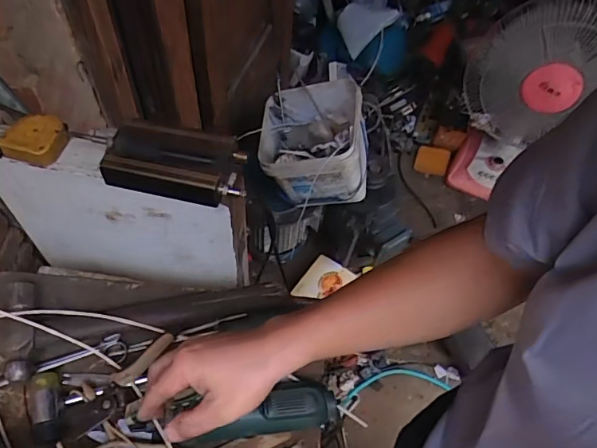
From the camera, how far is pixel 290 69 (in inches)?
58.96

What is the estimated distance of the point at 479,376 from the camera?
47.9cm

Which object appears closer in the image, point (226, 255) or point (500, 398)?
point (500, 398)

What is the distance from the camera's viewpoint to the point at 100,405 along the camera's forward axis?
504 mm

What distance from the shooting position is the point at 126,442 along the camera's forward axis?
0.499 meters

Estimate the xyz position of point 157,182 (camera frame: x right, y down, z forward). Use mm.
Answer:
(-162, -47, 536)

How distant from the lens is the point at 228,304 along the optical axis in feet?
1.896

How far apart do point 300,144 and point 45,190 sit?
615 millimetres

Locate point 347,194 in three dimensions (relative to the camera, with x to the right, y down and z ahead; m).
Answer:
(0.106, -0.067, 1.138)

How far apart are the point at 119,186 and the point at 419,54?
1.334 meters

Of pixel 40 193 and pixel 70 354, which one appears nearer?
pixel 70 354

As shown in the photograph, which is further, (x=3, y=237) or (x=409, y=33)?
(x=409, y=33)

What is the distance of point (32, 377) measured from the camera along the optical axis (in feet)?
1.715

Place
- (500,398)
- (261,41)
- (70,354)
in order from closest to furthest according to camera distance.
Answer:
(500,398), (70,354), (261,41)

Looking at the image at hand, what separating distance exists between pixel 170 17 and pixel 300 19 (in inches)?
28.60

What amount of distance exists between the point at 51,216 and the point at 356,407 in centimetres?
99.1

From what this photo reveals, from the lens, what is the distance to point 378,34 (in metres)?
1.513

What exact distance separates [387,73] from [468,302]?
1.274m

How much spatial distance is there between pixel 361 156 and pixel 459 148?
28.56 inches

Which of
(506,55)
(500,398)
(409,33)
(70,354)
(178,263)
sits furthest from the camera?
(409,33)

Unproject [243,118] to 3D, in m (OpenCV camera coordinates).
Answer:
(-0.149, -0.276, 1.273)

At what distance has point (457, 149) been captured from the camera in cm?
166.5

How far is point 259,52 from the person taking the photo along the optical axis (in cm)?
119.1
